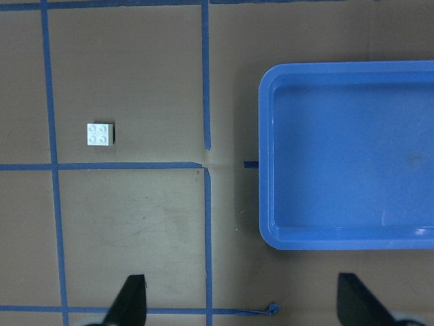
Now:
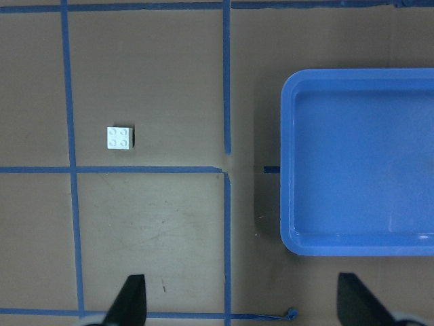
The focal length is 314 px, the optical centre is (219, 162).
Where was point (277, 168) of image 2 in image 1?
[256, 162]
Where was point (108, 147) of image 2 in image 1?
[88, 143]
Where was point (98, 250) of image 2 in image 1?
[81, 246]
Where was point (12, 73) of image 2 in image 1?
out of view
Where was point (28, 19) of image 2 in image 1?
[8, 17]
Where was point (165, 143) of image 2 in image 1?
[145, 139]
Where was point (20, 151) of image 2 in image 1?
[2, 149]
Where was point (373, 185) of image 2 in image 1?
[353, 179]
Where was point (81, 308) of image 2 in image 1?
[64, 304]
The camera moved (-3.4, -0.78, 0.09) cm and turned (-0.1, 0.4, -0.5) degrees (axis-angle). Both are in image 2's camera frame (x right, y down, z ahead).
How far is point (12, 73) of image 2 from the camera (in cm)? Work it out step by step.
Same point in image 1: out of view, so can't triangulate
Estimated depth ≈ 47.8 cm
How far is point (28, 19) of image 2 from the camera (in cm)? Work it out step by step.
Same point in image 1: (8, 17)
Lens distortion: small
With the camera's turn undone = (8, 17) rotated by (0.1, -0.4, 0.5) degrees = (6, 14)
Disparity in x = 6 - 28 = -22 px
Pixels from centre = 6 - 219 = -213 px
Depth = (focal length * move right - pixels from centre * move ahead) / disparity = (314 * (-3.4) - (-213) * 0.09) / (-22) = (-1067.6 - (-19.17)) / (-22) = -1048.43 / (-22) = 47.7 cm
